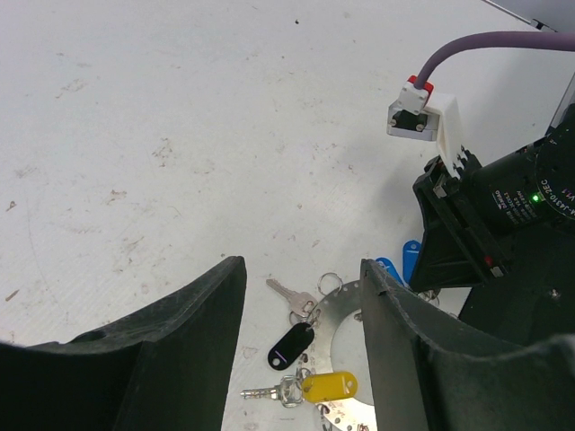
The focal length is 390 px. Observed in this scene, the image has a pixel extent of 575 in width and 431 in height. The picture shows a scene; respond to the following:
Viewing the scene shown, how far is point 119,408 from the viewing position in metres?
0.060

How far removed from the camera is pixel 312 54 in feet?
1.696

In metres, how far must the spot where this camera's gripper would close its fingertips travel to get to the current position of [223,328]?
0.044

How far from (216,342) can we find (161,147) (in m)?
0.365

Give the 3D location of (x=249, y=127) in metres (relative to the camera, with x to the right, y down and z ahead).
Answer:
(-0.043, -0.102, 0.456)

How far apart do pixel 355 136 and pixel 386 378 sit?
397 millimetres

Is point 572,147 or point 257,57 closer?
point 572,147

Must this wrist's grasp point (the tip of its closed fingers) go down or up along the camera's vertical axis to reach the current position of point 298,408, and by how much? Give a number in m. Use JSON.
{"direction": "down", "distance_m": 0.144}

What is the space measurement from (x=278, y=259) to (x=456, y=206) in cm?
17.5

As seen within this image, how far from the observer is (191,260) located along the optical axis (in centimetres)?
37.9

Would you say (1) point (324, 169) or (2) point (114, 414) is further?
(1) point (324, 169)

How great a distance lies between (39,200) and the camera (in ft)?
1.312

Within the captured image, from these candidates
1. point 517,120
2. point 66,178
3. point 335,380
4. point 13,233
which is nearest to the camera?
point 335,380

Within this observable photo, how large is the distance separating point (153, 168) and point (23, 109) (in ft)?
0.544

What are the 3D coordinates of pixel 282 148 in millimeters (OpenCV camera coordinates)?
(-5, -76, 445)

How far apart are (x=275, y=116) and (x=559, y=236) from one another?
1.154 ft

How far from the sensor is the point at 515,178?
0.864ft

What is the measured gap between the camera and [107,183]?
16.24 inches

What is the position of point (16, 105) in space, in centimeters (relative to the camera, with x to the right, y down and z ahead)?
(-30.0, -12.2, 45.1)

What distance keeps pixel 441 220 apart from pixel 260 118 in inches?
9.85

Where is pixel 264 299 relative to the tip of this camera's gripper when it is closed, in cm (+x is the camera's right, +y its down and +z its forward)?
(-2.6, 6.0, 21.7)

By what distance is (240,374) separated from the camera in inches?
13.21

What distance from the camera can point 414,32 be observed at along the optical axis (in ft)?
1.808

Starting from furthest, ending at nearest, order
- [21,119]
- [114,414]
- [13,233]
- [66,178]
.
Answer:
[21,119] → [66,178] → [13,233] → [114,414]

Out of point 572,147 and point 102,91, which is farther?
point 102,91

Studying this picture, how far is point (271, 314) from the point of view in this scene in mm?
360

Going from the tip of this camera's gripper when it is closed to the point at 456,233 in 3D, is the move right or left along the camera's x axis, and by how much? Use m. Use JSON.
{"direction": "right", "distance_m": 0.128}
